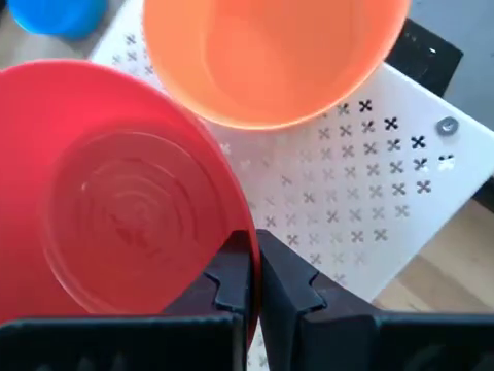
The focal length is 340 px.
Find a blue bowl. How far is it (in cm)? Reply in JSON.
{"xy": [67, 19], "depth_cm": 42.1}
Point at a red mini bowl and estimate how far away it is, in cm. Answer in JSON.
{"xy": [78, 206], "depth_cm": 14.6}
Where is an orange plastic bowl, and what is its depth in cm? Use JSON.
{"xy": [259, 61], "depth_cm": 16.9}
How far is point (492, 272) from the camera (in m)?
0.279
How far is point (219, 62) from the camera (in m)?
0.175
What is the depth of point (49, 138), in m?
0.133
